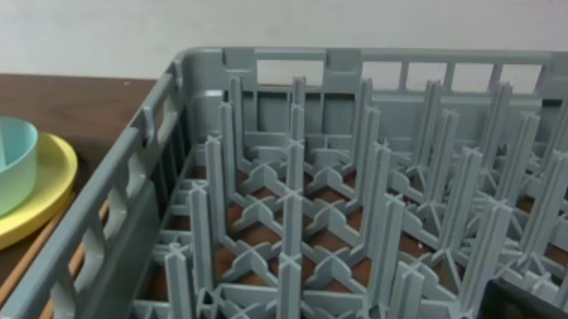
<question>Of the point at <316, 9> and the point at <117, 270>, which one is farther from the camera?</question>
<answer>point at <316, 9></answer>
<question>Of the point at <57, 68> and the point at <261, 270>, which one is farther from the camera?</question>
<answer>point at <57, 68></answer>
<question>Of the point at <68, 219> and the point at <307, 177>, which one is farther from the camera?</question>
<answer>point at <307, 177></answer>
